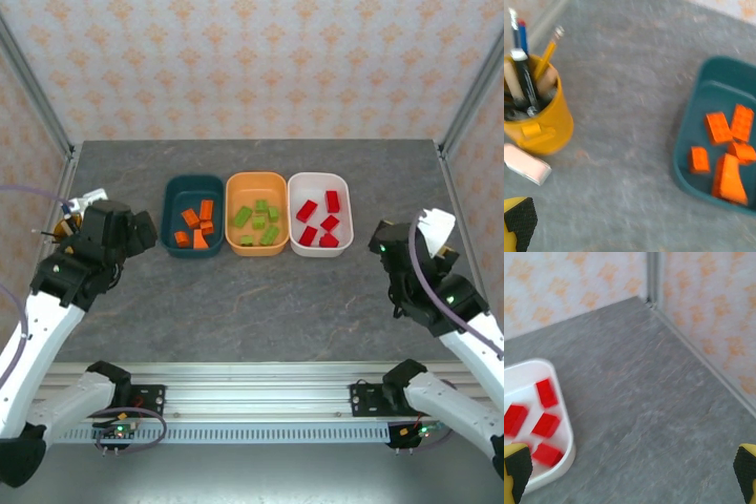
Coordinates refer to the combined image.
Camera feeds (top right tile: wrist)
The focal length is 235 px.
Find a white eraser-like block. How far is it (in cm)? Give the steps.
Pixel: (524, 164)
Edges: (517, 173), (528, 153)
Size in pixels = √((528 − 517)² + (173 − 153)²) = 23 px
Actual size ≈ 3.0 cm
Depth = focal length × actual size / size in pixels = 235 × 3.0 / 23 = 30.7 cm
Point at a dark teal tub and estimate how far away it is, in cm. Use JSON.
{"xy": [688, 158], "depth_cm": 36.9}
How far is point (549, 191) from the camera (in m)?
0.329
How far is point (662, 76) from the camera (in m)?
0.442
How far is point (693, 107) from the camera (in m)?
0.418
